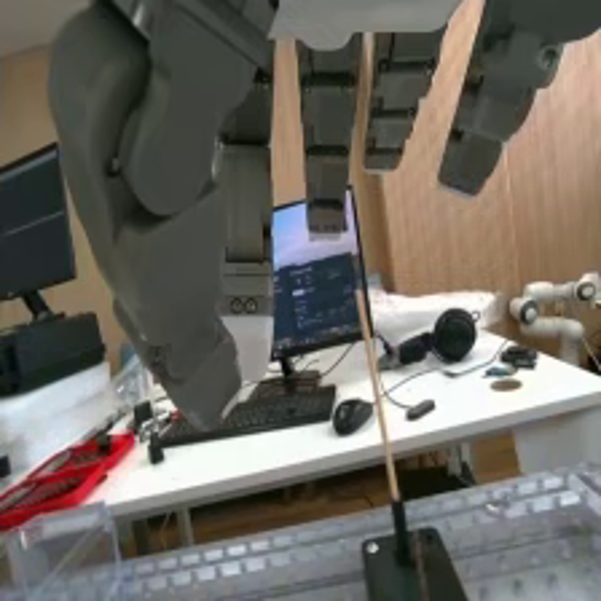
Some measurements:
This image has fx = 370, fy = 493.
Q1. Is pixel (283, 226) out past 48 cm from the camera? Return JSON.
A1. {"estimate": true}

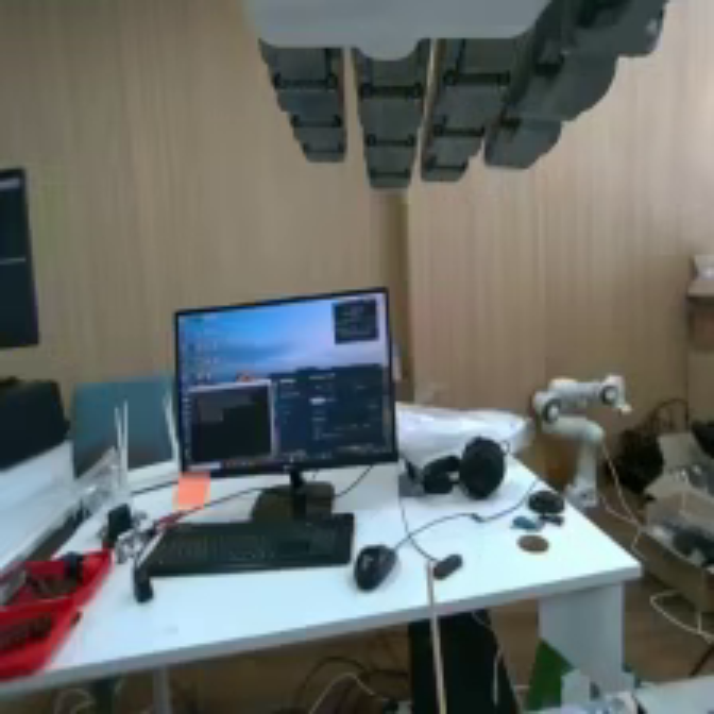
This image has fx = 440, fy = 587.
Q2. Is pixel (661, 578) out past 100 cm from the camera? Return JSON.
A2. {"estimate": true}

